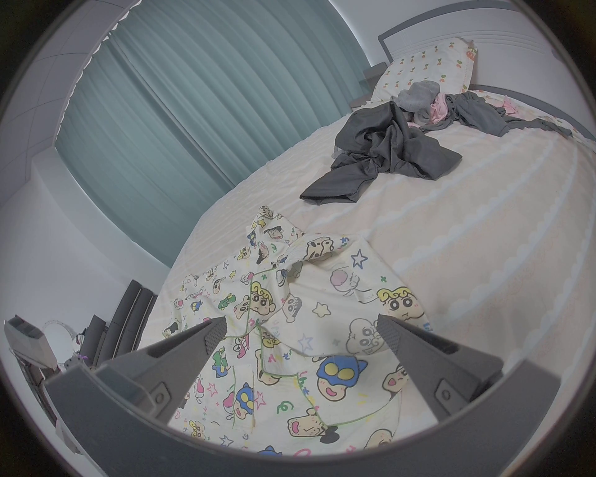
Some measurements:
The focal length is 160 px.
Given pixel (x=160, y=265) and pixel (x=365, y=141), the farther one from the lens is pixel (x=160, y=265).
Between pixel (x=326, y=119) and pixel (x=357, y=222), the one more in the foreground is pixel (x=357, y=222).
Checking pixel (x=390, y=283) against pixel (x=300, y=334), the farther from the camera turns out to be pixel (x=300, y=334).
